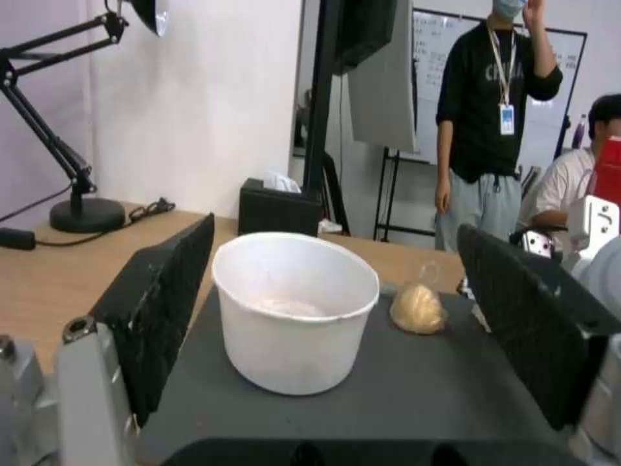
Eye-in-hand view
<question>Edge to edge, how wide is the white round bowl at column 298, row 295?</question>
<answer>The white round bowl at column 298, row 295 is roughly 18 centimetres across.</answer>
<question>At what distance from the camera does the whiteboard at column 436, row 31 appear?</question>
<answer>As far as I can tell, the whiteboard at column 436, row 31 is 269 centimetres from the camera.</answer>
